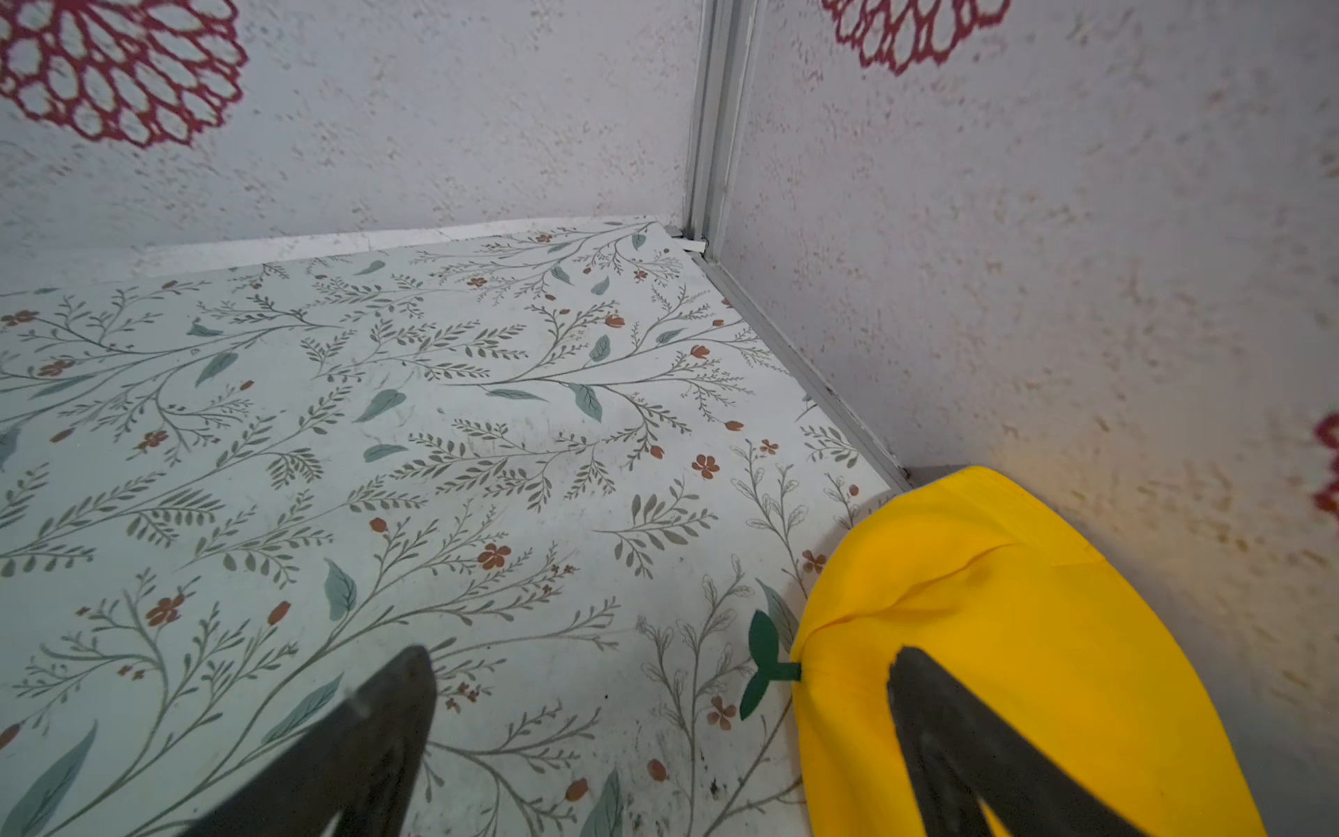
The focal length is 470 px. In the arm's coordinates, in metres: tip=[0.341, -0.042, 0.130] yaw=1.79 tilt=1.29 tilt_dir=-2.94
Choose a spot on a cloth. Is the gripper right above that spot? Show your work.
Cloth: pixel (1014, 581)
Spot straight below the gripper: (649, 806)
Offset right in the picture ~ 0.153 m
Offset up in the picture ~ 0.067 m
Picture right, in the arm's axes = (cos(yaw), sin(yaw)) = (cos(1.79), sin(1.79)) = (-0.217, 0.976)
Picture up, in the arm's axes = (-sin(yaw), cos(yaw)) = (-0.976, -0.217)
Move = offset right * picture right + offset up * picture up = 0.153 * (-0.217, 0.976) + 0.067 * (-0.976, -0.217) = (-0.099, 0.135) m
Target = tip + move = (0.341, -0.042) + (-0.099, 0.135) = (0.242, 0.093) m
Distance to move = sqrt((-0.099)**2 + 0.135**2) = 0.167 m
Lined up (within 0.02 m)? 0.167 >= 0.02, so no
